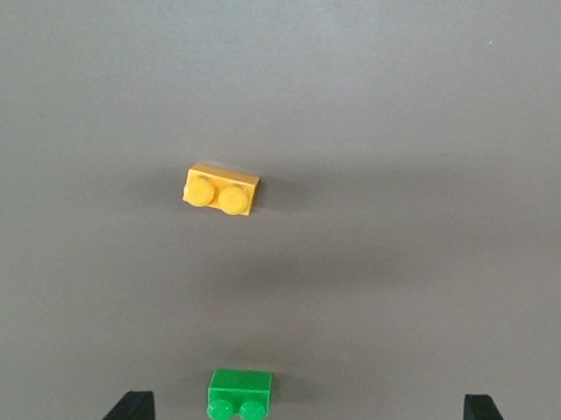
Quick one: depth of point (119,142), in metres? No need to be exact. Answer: About 0.53 metres
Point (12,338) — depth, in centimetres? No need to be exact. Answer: About 59 centimetres
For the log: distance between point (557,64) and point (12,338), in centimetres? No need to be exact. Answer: About 63 centimetres
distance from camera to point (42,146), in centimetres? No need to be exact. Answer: About 53 centimetres
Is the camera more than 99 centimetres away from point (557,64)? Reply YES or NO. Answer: NO
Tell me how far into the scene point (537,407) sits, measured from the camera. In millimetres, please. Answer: About 581 millimetres
